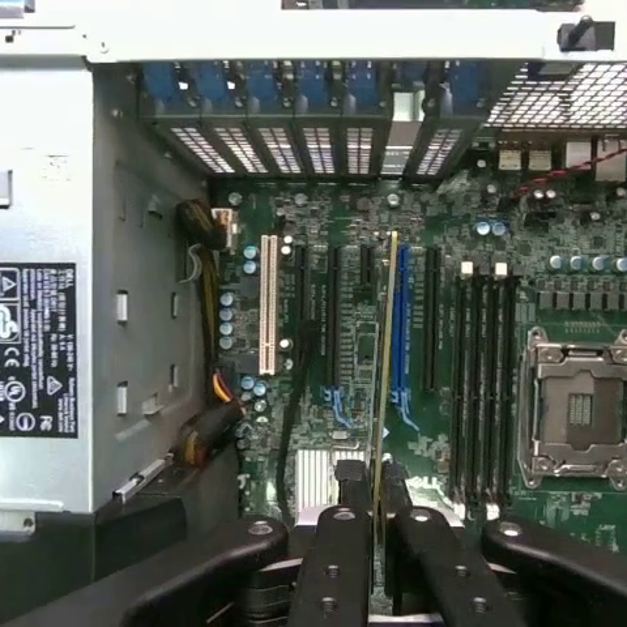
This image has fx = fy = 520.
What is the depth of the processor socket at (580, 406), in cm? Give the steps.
Physical size ≈ 8.4 cm
Edges: (579, 475), (581, 343)
Size in pixels = sqrt((581 - 579)^2 + (475 - 343)^2) = 132 px
Depth = focal length * physical size / size in pixels = 520 * 8.4 / 132 = 33.1 cm
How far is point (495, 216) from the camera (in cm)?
32.5
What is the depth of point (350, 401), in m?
0.332
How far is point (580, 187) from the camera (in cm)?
32.2
